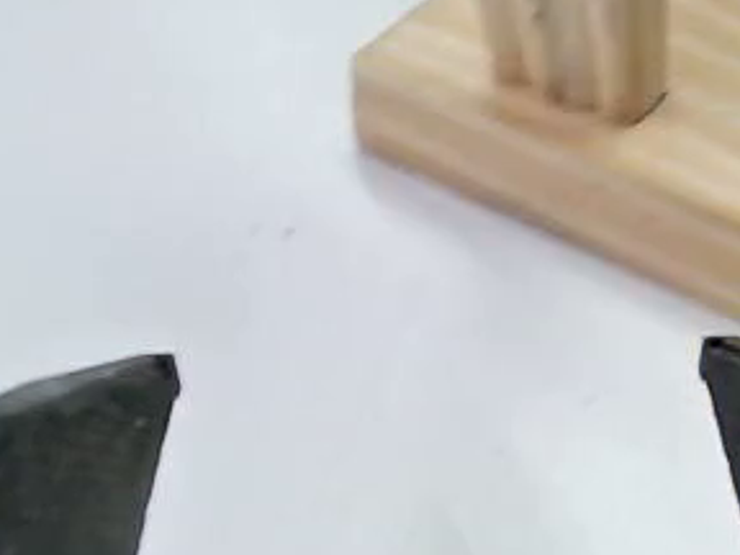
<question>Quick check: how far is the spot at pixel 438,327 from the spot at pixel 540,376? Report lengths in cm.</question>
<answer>2.7 centimeters</answer>
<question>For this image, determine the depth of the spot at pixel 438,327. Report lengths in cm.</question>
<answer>18.9 centimeters</answer>
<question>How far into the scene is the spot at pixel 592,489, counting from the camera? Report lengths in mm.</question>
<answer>159 millimeters</answer>
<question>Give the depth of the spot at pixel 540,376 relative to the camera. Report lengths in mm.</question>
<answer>179 millimeters</answer>
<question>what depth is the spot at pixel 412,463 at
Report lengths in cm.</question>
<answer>16.3 centimeters</answer>
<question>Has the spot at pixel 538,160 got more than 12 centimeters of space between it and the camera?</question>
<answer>yes</answer>
